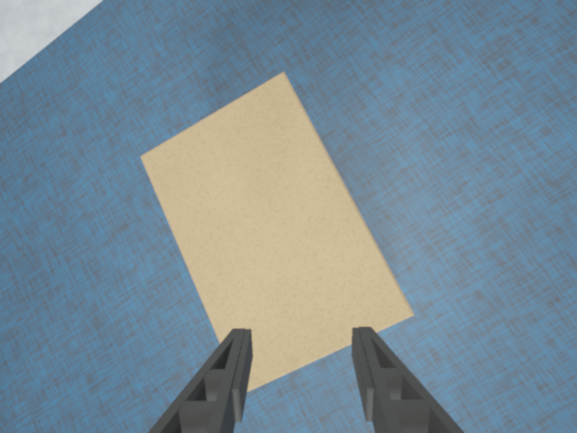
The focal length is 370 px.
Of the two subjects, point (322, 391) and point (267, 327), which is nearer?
point (267, 327)

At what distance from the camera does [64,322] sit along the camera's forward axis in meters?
0.24

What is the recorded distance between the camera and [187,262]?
5.76 inches

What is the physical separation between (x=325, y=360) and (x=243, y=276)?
0.09 meters

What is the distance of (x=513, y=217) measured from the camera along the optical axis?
19.2cm

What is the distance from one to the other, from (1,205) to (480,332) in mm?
319

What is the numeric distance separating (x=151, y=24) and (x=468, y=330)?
27.4 cm

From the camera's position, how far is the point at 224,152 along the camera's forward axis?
5.83 inches

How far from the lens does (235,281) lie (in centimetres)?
14.2

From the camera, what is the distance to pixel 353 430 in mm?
198

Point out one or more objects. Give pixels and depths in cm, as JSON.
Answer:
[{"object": "box", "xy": [272, 232], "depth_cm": 14.0}]

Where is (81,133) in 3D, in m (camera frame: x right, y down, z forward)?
(-0.143, -0.057, 0.253)

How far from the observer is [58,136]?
0.26 meters

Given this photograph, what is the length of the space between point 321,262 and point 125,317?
0.517 feet

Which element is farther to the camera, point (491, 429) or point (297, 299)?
point (491, 429)

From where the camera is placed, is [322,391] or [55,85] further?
[55,85]

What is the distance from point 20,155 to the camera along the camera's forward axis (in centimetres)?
26.2

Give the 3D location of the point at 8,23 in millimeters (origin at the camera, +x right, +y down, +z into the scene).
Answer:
(-952, -655, 1245)
